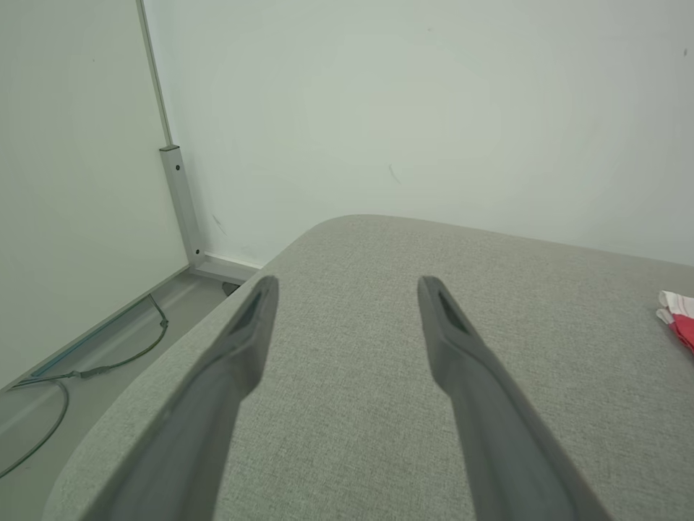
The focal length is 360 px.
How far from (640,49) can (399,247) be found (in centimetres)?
42.2

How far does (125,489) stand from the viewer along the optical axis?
5.1cm

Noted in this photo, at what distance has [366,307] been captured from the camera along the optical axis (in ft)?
1.061

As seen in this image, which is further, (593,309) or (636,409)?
(593,309)

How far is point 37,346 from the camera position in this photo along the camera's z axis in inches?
23.47

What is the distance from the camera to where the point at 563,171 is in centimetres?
54.7

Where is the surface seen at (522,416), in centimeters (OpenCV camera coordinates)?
(3.2, 2.8, 6.4)

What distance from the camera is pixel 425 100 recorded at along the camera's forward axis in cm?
57.0

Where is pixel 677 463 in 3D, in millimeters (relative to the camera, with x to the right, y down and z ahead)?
(191, 118, 197)

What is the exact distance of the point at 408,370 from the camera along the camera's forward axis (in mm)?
260

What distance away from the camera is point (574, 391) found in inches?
9.43

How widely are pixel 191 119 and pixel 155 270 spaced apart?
34.6 centimetres

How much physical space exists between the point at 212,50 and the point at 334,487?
742 millimetres

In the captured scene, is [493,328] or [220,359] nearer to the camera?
[220,359]

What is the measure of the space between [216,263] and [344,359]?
0.713 meters

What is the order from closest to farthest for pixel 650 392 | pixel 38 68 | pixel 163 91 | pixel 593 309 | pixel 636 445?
pixel 636 445 → pixel 650 392 → pixel 593 309 → pixel 38 68 → pixel 163 91

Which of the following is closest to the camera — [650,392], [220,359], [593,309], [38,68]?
[220,359]

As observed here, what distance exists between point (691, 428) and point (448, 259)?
234 millimetres

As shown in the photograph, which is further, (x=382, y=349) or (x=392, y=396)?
(x=382, y=349)

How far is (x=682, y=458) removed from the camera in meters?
0.199

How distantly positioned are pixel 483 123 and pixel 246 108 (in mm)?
447

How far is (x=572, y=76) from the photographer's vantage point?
48.5 centimetres

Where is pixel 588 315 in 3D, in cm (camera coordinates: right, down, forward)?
(20.7, 4.8, 30.2)
